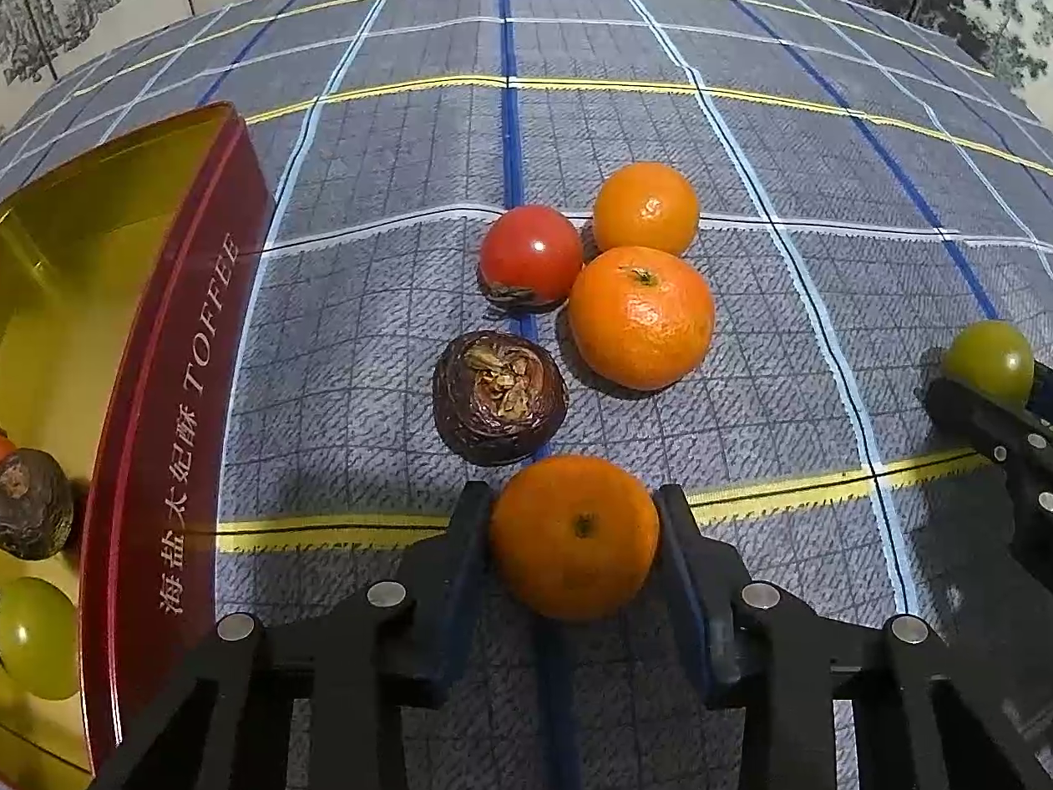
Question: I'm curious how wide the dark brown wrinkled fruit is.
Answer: 0.034m.

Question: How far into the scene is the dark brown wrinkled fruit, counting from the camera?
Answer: 0.121m.

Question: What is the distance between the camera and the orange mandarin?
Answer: 0.095m.

